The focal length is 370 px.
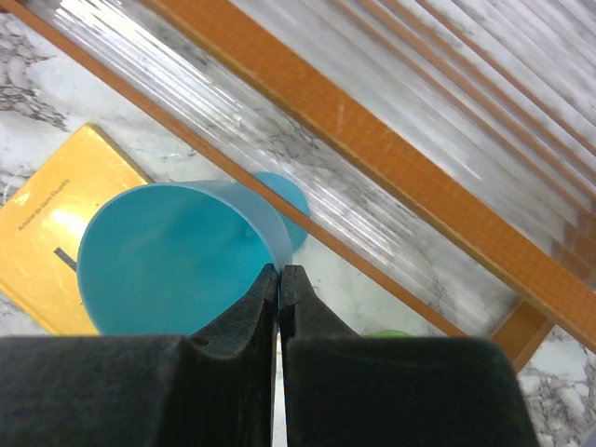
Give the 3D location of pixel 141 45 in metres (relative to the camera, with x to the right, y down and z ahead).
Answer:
(-0.127, -0.144, 0.290)

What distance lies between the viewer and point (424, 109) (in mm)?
307

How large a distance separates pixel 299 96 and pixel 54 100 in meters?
0.247

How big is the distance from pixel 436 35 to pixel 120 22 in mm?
255

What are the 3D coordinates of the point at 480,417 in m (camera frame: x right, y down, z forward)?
(0.015, 0.016, 0.030)

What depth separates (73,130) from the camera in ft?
0.969

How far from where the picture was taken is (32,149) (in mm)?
296

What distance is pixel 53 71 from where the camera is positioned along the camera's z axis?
11.39 inches

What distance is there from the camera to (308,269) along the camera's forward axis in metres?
0.319

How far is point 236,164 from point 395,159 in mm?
170

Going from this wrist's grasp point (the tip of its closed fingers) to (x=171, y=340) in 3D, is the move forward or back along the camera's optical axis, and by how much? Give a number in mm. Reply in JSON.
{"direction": "back", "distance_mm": 115}

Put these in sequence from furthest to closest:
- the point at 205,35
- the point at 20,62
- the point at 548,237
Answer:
the point at 548,237 > the point at 20,62 > the point at 205,35

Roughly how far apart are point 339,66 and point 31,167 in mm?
266

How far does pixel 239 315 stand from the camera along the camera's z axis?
0.091 m

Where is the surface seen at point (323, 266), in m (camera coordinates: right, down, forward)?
(0.021, 0.036, 0.319)

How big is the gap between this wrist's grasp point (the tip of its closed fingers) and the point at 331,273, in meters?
0.176

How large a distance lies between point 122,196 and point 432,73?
26.9 cm

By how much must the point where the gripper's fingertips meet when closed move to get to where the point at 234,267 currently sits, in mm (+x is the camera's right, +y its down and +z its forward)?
(-29, 5, 52)

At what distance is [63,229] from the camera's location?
290 mm

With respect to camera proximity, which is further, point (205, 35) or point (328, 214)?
point (328, 214)

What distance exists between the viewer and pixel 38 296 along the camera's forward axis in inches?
11.64

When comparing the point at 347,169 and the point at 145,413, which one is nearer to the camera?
the point at 145,413

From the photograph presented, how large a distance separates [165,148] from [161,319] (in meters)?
0.177

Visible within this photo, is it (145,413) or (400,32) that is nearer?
(145,413)

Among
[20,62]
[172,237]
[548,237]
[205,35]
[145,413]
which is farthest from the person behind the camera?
[548,237]

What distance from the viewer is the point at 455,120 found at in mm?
309

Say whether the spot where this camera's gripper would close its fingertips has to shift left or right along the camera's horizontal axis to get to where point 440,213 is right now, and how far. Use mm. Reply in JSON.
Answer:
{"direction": "right", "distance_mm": 67}
